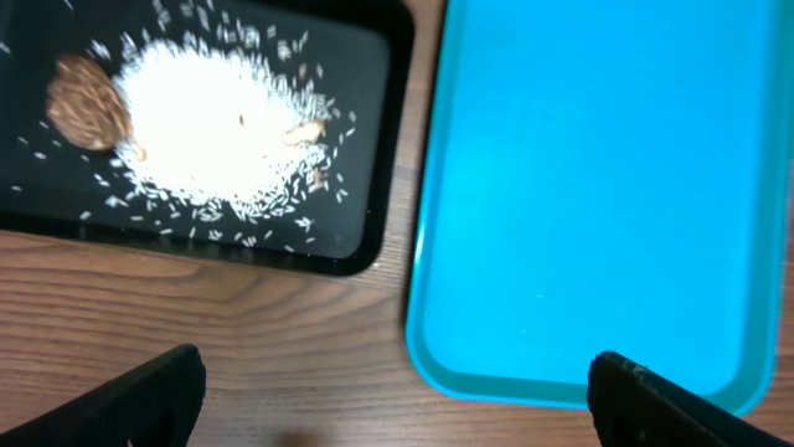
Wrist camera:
How should I move — left/right, up/down — so the gripper aims at the black tray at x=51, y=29 (cm)? A rough figure will do. Write numbers in words. Twenty-two centimetres left, seven centimetres up
What distance along the pointing axis separates the jaws from the black tray (cm)? A rough figure will do. Write numbers in words. Twenty-one centimetres
